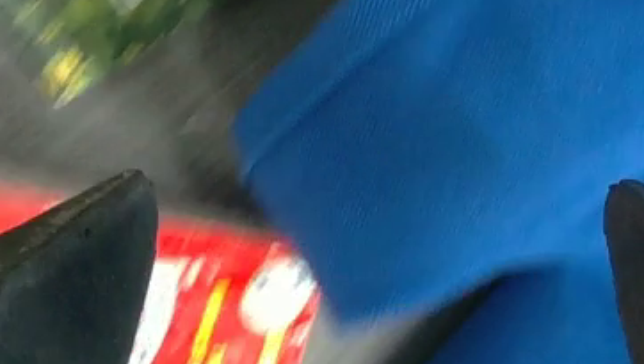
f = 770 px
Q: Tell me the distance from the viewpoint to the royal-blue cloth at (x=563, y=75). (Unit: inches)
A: approximately 8.1 inches
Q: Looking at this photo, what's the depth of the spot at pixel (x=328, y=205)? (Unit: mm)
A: approximately 212 millimetres
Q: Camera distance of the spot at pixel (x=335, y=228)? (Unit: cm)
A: approximately 21.2 centimetres
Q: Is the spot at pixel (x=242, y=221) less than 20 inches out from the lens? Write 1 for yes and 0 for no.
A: 1
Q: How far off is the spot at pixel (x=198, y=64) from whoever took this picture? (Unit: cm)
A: approximately 25.2 centimetres
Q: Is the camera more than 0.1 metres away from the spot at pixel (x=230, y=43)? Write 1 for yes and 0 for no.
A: 1
